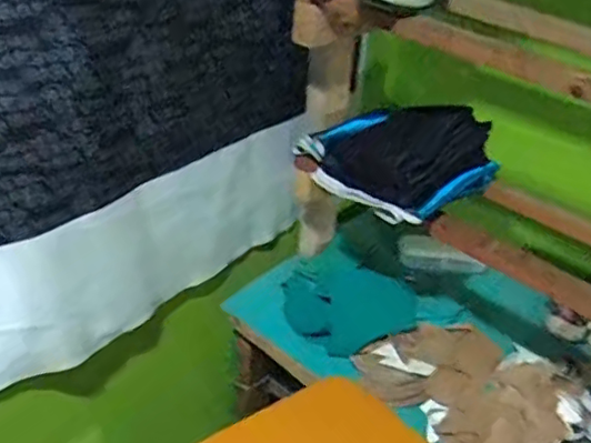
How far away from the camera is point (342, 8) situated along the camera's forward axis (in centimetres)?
81.9

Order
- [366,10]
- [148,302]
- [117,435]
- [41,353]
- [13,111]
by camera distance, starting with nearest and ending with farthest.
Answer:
1. [13,111]
2. [366,10]
3. [41,353]
4. [148,302]
5. [117,435]

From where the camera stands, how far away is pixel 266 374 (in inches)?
46.36

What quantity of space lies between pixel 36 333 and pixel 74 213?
189 mm

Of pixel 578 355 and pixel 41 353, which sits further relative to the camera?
pixel 578 355

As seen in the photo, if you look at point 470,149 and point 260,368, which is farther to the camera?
point 260,368

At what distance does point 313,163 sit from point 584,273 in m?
0.54

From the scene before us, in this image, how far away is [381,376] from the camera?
933 millimetres

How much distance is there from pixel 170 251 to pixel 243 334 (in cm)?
19.7

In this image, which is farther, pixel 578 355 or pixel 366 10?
pixel 578 355

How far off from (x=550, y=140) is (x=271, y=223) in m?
0.49

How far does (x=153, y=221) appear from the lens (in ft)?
3.11

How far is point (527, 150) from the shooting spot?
1135 mm

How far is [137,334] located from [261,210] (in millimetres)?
302

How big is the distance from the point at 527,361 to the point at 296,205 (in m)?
0.46

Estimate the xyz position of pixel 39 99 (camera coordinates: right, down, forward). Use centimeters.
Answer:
(-28.4, -13.5, 71.3)

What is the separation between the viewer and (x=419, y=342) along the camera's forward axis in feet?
3.32

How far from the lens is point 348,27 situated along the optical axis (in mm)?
858

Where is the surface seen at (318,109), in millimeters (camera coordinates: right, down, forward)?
(36, -179, 1025)

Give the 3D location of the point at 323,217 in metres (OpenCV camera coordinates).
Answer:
(0.051, -0.008, 1.169)

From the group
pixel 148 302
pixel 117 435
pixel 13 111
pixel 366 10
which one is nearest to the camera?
pixel 13 111

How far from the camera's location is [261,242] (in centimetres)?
115.4

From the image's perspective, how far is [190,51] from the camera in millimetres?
861
